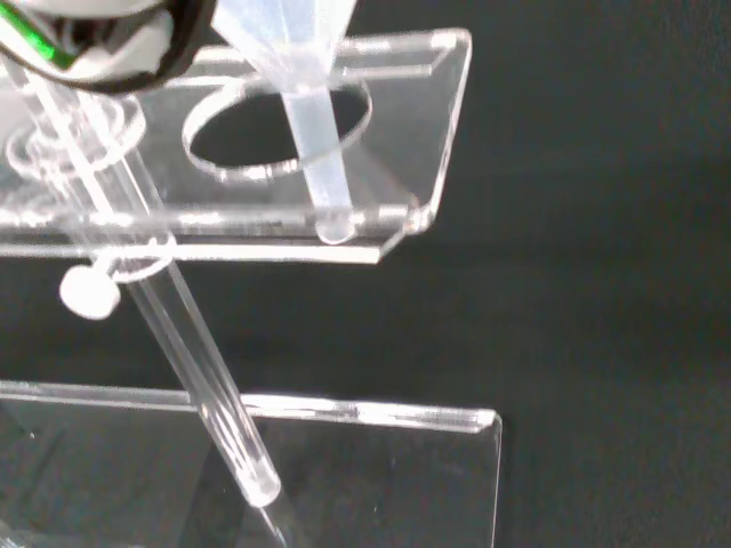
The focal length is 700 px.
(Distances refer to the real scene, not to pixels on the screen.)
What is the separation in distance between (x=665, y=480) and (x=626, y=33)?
392 mm

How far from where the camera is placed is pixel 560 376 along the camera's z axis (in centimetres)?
32.9

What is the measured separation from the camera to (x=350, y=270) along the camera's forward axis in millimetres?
408

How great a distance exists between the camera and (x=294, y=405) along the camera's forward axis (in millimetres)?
339

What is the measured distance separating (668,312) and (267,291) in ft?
0.705

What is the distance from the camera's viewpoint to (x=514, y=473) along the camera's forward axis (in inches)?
11.70

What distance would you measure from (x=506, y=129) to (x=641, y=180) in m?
0.104

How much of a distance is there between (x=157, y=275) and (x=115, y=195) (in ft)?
0.168

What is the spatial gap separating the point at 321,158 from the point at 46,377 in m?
0.300

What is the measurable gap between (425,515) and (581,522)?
0.202 feet

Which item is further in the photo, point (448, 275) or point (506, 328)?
point (448, 275)

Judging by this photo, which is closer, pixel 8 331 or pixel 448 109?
pixel 448 109

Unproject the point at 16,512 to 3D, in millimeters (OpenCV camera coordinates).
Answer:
(-162, 109, 323)

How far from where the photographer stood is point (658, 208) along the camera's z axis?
0.402 metres

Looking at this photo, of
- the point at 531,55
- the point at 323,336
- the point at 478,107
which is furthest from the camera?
the point at 531,55

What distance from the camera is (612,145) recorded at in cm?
45.2

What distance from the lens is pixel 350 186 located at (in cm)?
14.4

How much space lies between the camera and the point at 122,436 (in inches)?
13.55

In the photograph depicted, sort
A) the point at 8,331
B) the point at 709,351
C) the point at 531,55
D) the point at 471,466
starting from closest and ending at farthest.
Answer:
the point at 471,466, the point at 709,351, the point at 8,331, the point at 531,55

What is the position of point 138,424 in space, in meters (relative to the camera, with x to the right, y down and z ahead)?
(-0.114, 0.074, 0.348)

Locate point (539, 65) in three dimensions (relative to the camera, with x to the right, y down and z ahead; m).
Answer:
(0.131, -0.162, 0.540)

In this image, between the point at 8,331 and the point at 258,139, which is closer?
the point at 8,331

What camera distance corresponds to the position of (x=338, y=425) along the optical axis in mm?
327
